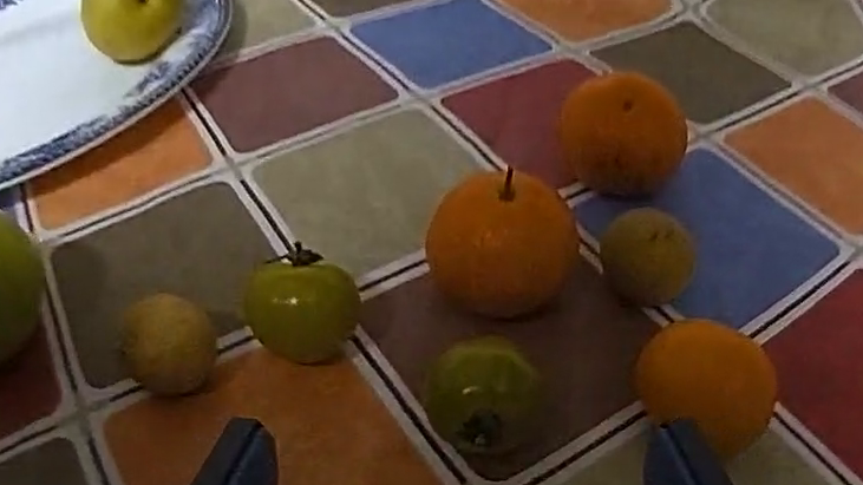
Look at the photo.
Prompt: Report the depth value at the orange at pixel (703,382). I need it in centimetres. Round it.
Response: 16

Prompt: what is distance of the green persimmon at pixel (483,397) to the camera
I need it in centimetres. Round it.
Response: 16

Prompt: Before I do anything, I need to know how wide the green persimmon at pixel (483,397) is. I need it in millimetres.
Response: 27

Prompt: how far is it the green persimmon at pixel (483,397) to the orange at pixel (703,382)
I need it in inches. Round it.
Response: 2

